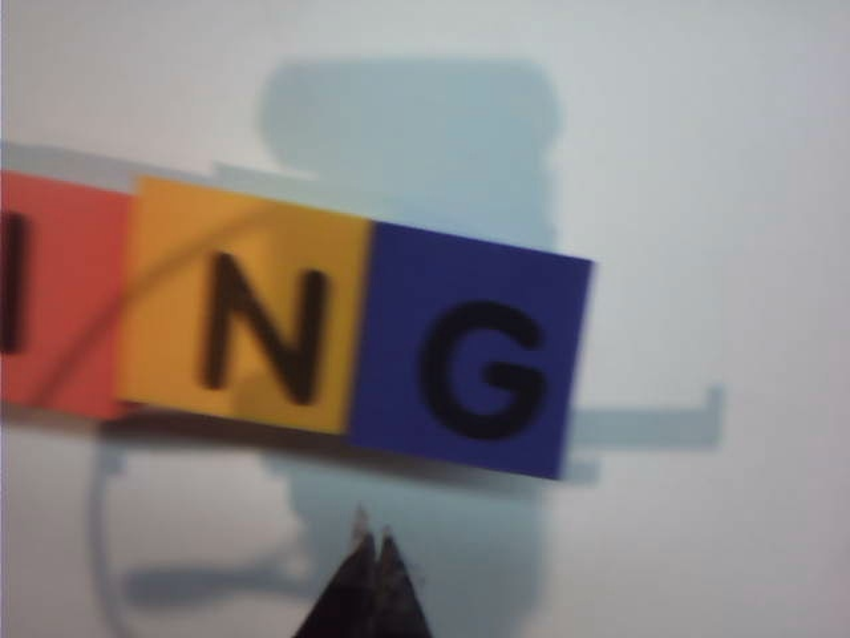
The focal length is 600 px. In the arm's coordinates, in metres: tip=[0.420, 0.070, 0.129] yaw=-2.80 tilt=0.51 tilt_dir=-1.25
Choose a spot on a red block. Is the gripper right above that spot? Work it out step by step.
Red block: pixel (63, 229)
Going straight down, the gripper lands at: (397, 459)
Gap right in the picture ≈ -0.078 m
Gap up in the picture ≈ 0.054 m
Picture right, in the arm's axes = (cos(yaw), sin(yaw)) = (cos(-2.80), sin(-2.80)) = (-0.942, -0.335)
Picture up, in the arm's axes = (-sin(yaw), cos(yaw)) = (0.335, -0.942)
Move = gap right * picture right + gap up * picture up = -0.078 * (-0.942, -0.335) + 0.054 * (0.335, -0.942) = (0.092, -0.025) m
Target = tip + move = (0.420, 0.070) + (0.092, -0.025) = (0.512, 0.045) m
Distance to move = sqrt(0.092^2 + (-0.025)^2) = 0.095 m
Lined up (within 0.02 m)? 0.095 >= 0.02, so no
